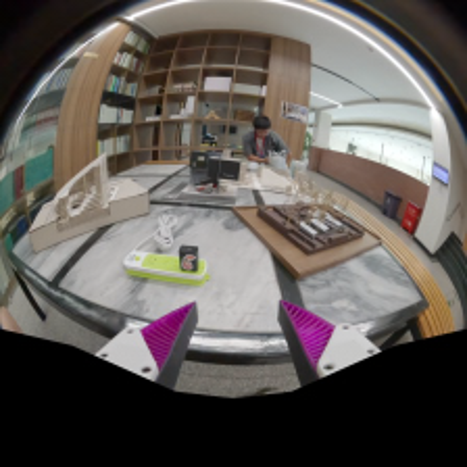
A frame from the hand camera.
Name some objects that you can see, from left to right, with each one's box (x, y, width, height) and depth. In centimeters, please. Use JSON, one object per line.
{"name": "green white power strip", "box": [123, 250, 85, 36], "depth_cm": 37.3}
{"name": "small black box", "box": [179, 246, 19, 25], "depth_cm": 35.7}
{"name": "white storage box", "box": [204, 77, 27, 15], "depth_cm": 223.5}
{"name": "brown wooden board", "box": [233, 206, 146, 73], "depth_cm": 47.9}
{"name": "dark wooden tray", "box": [259, 204, 106, 50], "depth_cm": 67.5}

